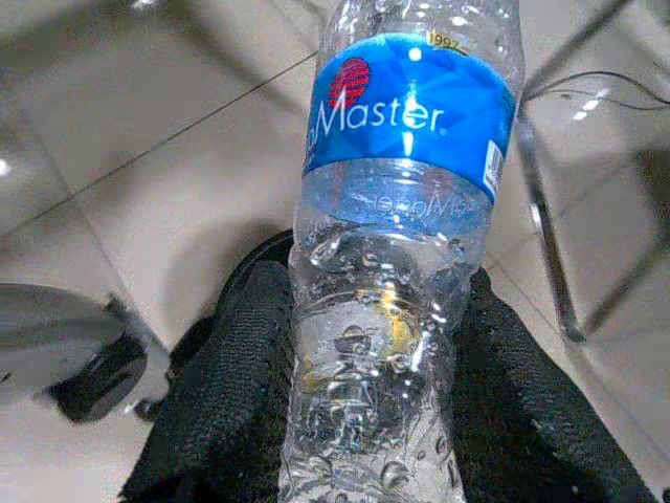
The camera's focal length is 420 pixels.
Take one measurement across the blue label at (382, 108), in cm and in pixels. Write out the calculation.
Physical span ≈ 4.4 cm
Edges: (312, 99), (510, 125)
Apparent span = √((510 − 312)² + (125 − 99)²) = 200 px
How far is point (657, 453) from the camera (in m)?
0.635
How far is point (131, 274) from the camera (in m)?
0.733
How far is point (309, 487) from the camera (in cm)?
7.7
